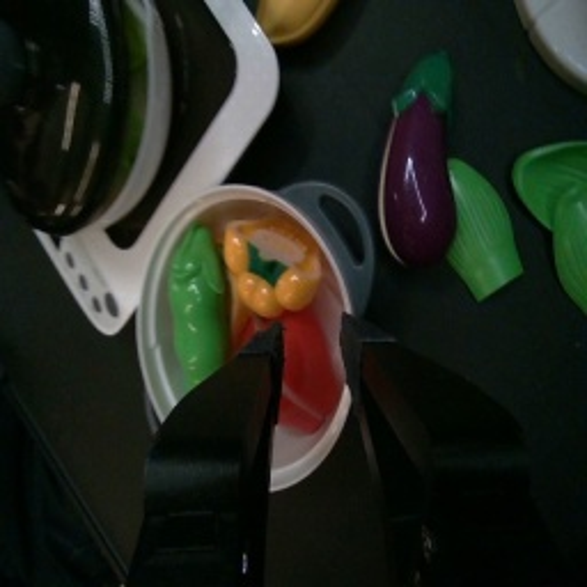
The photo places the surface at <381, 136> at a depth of 207 mm.
